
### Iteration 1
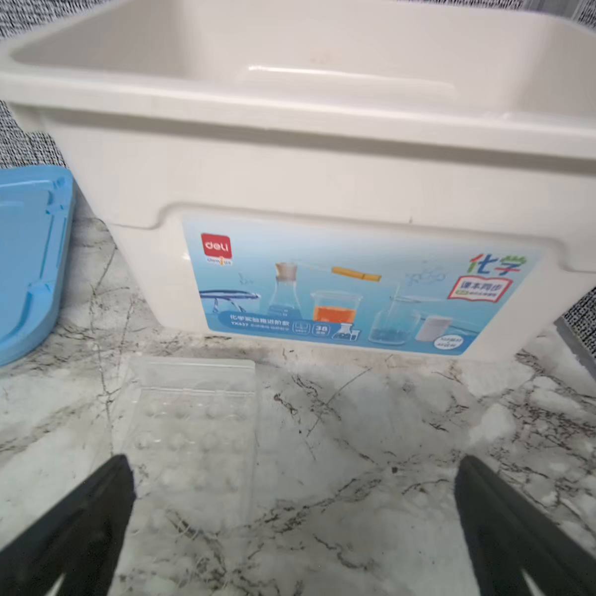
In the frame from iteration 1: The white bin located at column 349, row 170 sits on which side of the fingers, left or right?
right

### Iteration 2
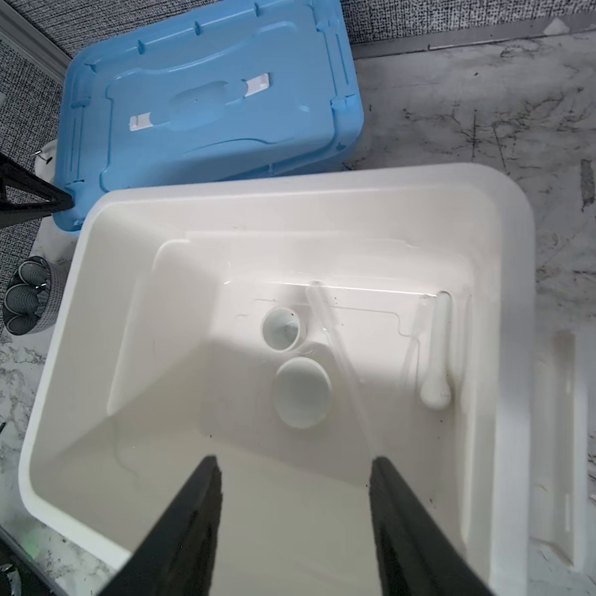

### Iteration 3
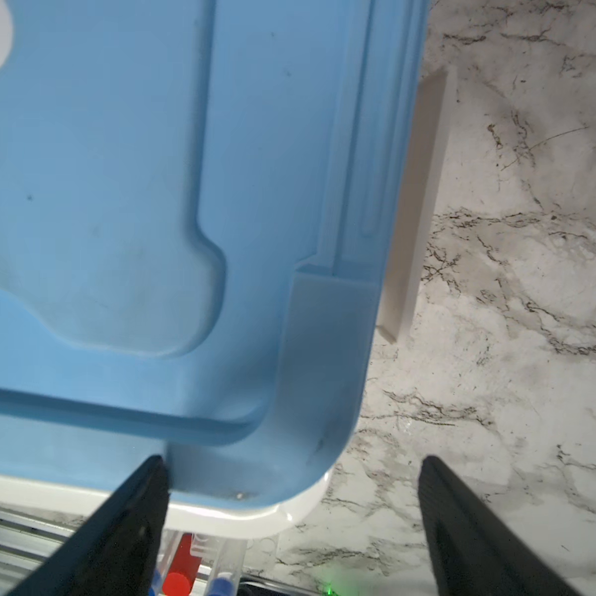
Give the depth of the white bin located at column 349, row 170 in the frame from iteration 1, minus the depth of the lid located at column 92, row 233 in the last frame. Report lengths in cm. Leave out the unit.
4.0
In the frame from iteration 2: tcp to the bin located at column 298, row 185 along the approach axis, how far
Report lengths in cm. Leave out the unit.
15.0
